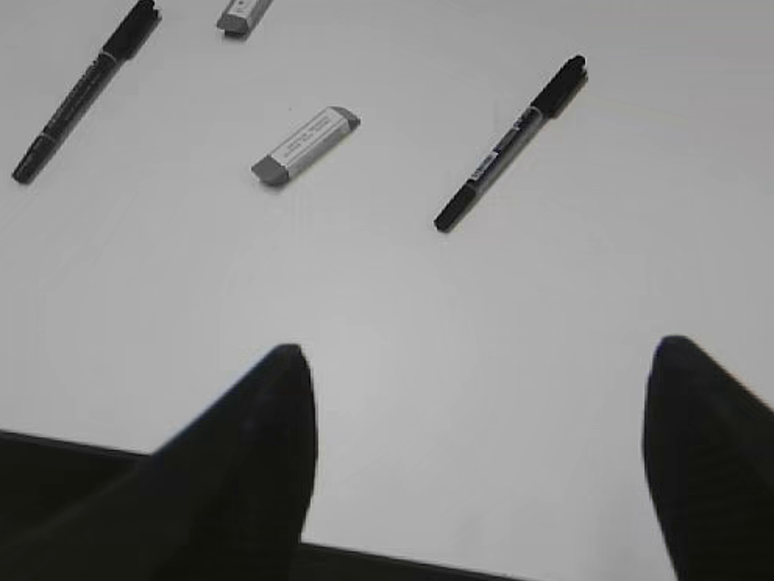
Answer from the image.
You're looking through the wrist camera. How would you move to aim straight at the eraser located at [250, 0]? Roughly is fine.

0.13 metres left, then 0.01 metres up.

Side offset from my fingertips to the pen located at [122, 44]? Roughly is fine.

0.20 metres left.

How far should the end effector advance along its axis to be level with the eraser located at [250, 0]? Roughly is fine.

0.39 metres.

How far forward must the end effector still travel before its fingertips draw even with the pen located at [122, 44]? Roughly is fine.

0.36 metres.

